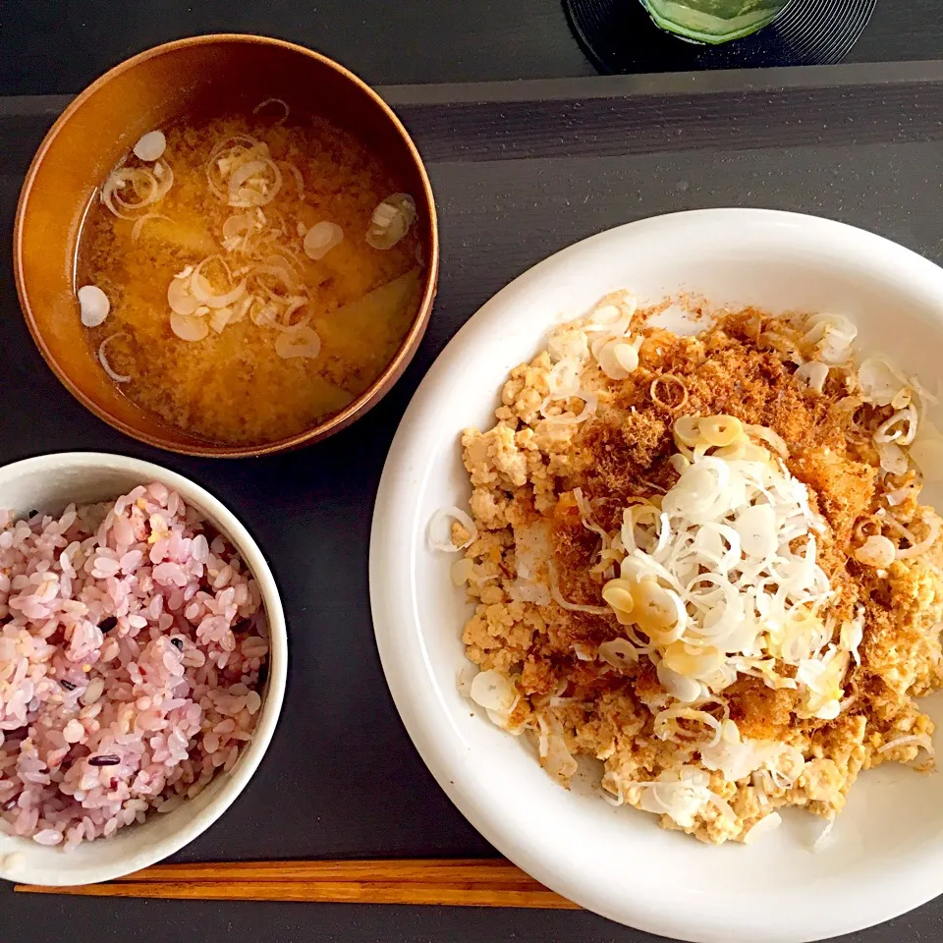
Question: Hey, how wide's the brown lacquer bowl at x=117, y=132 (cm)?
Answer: approx. 12 cm

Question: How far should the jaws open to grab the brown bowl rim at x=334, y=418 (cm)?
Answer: approx. 12 cm

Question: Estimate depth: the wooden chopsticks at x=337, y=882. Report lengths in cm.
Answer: approx. 40 cm

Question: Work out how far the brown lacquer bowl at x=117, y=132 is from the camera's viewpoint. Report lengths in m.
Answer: approx. 0.38 m

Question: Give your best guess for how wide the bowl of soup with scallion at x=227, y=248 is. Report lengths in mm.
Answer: approx. 119 mm

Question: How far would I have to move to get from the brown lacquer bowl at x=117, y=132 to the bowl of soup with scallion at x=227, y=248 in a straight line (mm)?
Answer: approx. 44 mm

